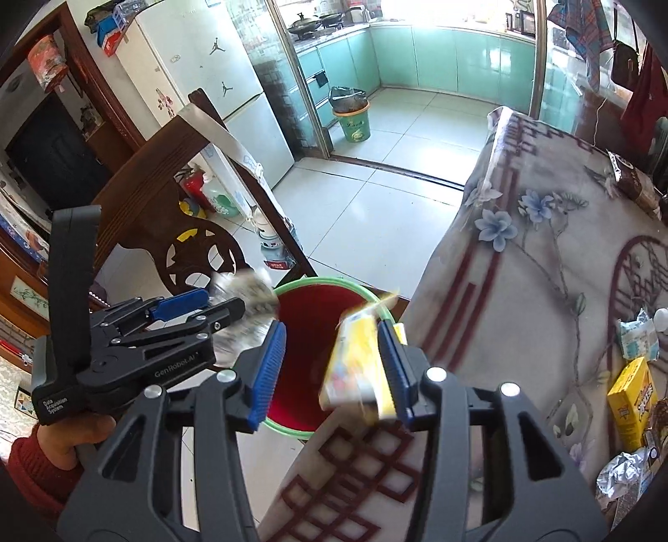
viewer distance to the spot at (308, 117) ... 149 cm
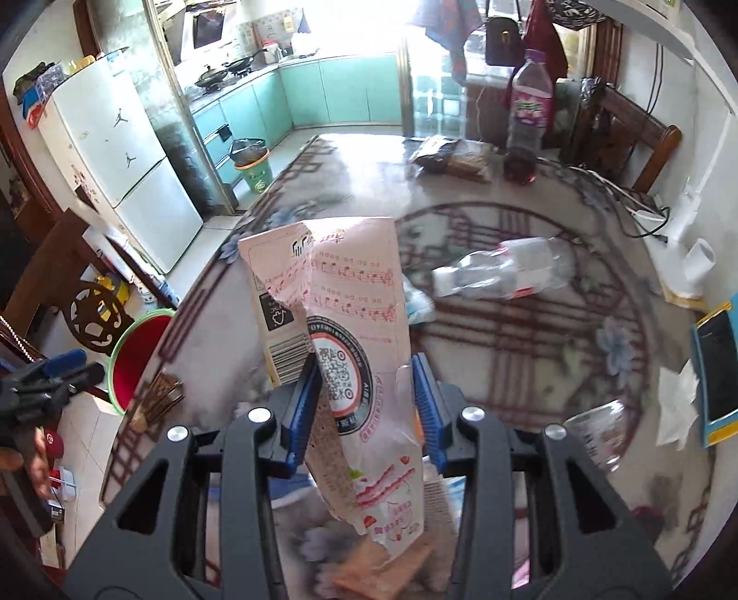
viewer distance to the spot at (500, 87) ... 73 cm
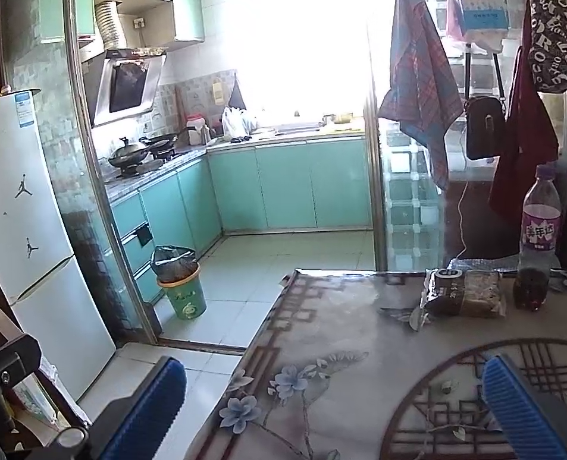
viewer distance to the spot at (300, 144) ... 263 cm
